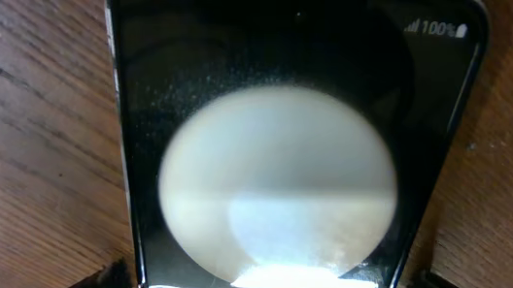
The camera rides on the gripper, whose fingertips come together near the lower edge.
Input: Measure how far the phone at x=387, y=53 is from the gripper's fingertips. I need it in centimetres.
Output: 7.0
